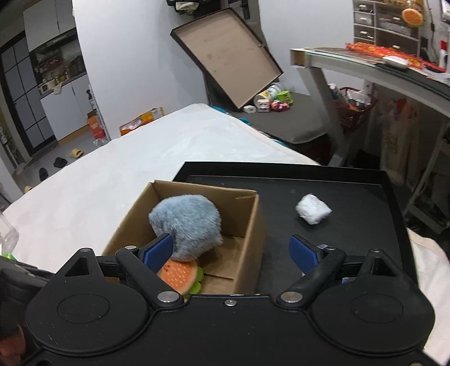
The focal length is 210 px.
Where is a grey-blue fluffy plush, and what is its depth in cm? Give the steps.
Location: (189, 218)
Edge pixels: (172, 196), (204, 252)
Size in pixels = √((204 − 172)² + (252 − 196)²) = 64 px
Physical size ≈ 7.2 cm
Distance from the camera = focal length × physical size / size in pixels = 210 × 7.2 / 64 = 23.6 cm
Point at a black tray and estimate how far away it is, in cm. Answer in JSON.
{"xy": [366, 219], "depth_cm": 28.6}
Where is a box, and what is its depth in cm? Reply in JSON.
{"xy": [155, 113], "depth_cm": 142.4}
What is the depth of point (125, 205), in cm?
39.1
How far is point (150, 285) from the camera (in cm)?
6.1
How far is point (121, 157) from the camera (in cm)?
54.9
